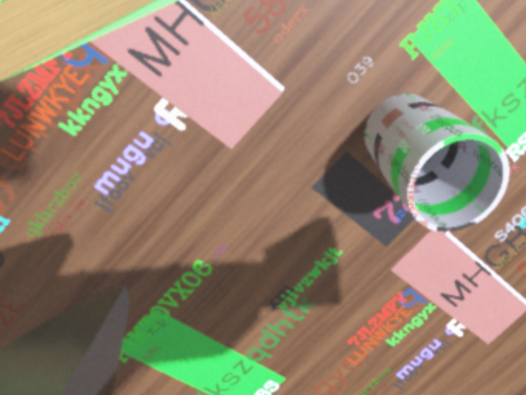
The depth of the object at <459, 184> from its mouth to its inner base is 4.2 centimetres.
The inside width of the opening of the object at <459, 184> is 3.2 centimetres.
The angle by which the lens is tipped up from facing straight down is 29°.
